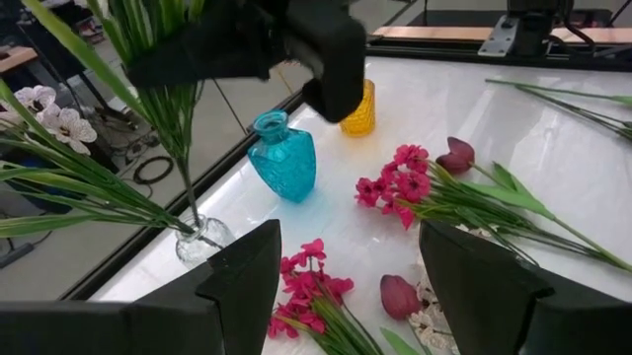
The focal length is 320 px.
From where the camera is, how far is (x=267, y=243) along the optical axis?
3.43 inches

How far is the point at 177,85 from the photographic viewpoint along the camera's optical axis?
0.194 meters

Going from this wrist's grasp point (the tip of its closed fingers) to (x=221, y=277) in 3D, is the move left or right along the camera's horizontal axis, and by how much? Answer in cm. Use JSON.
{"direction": "left", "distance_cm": 3.0}

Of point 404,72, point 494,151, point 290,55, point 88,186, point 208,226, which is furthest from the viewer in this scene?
point 404,72

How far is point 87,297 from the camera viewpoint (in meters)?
0.427

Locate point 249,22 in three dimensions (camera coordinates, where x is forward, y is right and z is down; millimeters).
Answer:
(178, -39, -89)

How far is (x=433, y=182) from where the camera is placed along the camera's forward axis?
0.420 metres

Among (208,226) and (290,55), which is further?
(208,226)

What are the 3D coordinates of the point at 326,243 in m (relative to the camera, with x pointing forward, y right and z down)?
(0.412, 0.010, 0.080)

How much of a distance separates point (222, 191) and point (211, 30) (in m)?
0.381

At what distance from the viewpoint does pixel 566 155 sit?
0.429m

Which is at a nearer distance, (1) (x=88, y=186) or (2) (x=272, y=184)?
(1) (x=88, y=186)

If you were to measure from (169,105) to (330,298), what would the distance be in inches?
9.28

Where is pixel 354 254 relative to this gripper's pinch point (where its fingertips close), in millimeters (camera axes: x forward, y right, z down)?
(280, 33, 71)

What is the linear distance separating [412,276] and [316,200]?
0.581 feet

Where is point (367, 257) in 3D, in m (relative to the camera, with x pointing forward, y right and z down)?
(0.382, 0.059, 0.092)

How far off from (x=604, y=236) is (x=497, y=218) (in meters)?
0.105

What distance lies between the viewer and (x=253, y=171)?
557mm

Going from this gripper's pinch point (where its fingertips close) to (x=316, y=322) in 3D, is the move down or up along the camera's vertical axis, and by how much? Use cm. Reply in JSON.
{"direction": "down", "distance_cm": 12.1}

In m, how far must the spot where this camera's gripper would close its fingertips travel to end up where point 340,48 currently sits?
0.088

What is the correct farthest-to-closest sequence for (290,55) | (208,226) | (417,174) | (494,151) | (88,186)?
(494,151) → (417,174) → (208,226) → (88,186) → (290,55)

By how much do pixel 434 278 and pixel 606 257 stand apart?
0.338 metres

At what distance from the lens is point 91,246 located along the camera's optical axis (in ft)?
5.758

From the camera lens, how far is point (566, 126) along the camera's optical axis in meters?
0.468

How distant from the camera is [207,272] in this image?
69 mm

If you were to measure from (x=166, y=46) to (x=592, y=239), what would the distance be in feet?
1.422

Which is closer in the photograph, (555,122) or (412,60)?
(555,122)
